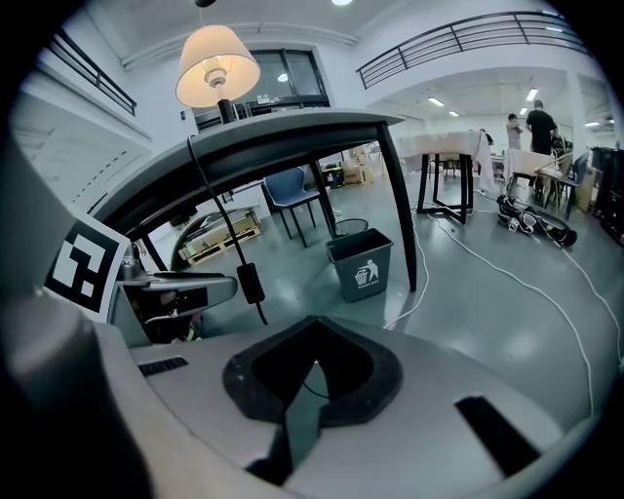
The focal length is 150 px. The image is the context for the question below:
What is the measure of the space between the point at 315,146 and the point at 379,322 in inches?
27.08

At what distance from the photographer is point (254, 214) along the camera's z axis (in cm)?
215.3

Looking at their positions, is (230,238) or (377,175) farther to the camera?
(377,175)

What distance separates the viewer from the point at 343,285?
0.636 metres

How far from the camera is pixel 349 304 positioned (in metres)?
0.705

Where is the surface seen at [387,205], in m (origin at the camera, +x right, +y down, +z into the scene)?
(0.959, -0.521, 1.814)

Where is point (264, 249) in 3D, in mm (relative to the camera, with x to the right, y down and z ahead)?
(-568, 64, 1598)

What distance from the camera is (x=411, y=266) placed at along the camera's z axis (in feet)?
1.860

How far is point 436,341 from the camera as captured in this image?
1.340ft

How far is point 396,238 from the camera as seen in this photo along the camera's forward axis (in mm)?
1095

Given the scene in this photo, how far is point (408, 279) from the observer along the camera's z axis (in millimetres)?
718

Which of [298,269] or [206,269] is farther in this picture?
[206,269]

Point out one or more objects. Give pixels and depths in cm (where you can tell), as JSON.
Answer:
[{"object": "table", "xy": [293, 132], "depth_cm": 27.0}, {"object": "lamp", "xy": [216, 60]}]

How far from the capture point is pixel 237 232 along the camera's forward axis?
6.834 ft

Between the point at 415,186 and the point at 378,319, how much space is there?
2.656 m

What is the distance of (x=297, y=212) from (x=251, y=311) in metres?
1.976

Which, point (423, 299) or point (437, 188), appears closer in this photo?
point (423, 299)

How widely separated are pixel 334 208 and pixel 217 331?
215.0 centimetres
